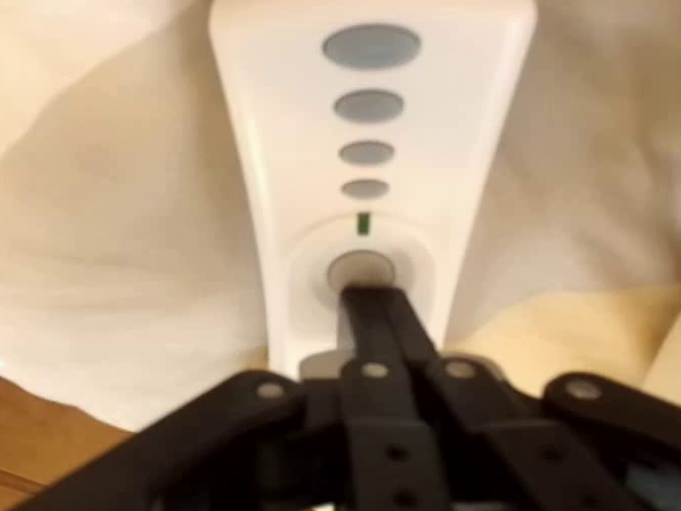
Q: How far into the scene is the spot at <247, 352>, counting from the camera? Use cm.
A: 19.1 centimetres
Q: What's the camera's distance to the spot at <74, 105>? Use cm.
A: 13.6 centimetres
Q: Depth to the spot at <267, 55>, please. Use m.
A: 0.121 metres
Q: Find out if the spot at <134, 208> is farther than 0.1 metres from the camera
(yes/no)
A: yes
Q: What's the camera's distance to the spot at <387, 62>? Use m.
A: 0.124 metres
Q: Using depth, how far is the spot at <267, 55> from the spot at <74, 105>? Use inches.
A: 1.6 inches
